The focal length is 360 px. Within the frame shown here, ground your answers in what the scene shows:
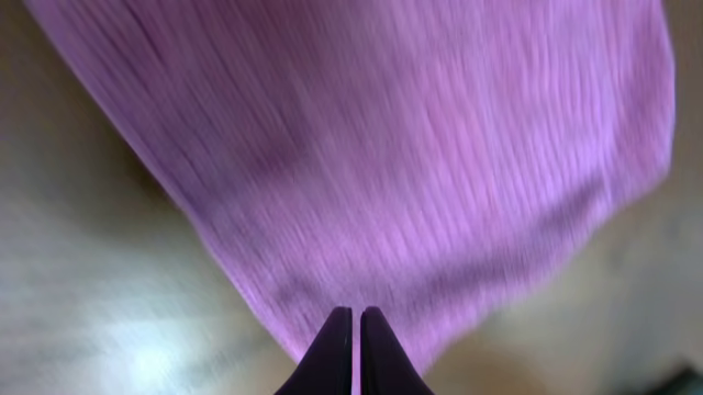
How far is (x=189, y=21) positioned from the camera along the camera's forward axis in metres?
0.110

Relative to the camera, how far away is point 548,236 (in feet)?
0.759

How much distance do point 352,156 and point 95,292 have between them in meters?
0.103

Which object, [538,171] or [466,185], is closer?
[466,185]

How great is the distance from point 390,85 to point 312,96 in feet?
0.116

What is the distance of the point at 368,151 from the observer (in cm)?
15.3

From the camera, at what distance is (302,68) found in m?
0.131

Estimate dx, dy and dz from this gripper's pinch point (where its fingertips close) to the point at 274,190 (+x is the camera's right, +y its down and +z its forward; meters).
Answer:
(-0.030, -0.037, 0.043)

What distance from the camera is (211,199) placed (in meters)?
0.127

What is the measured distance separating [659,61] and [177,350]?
33.8 cm

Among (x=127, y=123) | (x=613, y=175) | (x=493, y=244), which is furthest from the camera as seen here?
(x=613, y=175)

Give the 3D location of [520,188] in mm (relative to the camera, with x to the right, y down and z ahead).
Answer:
(95, -6, 205)

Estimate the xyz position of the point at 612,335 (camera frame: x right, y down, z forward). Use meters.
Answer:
(0.231, 0.122, 0.315)

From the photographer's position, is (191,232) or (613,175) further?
(613,175)

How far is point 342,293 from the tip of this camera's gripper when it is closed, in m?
0.068

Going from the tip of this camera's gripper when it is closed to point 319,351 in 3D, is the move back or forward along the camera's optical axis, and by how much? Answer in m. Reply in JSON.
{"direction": "back", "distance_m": 0.027}

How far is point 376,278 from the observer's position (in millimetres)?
170

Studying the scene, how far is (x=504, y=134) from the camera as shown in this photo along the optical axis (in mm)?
189

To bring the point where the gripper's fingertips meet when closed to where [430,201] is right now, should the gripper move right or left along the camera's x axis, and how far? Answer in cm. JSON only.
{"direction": "right", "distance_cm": 3.8}

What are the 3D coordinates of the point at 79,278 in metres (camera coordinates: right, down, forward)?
(-0.088, 0.026, 0.113)

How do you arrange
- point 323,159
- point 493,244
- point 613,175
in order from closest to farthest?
point 323,159 → point 493,244 → point 613,175

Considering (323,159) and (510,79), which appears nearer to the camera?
(323,159)

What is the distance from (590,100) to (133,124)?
243 mm

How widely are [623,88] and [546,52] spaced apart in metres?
0.088

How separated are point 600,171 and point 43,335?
0.994ft

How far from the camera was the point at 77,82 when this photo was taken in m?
0.103

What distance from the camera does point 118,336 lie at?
122 millimetres
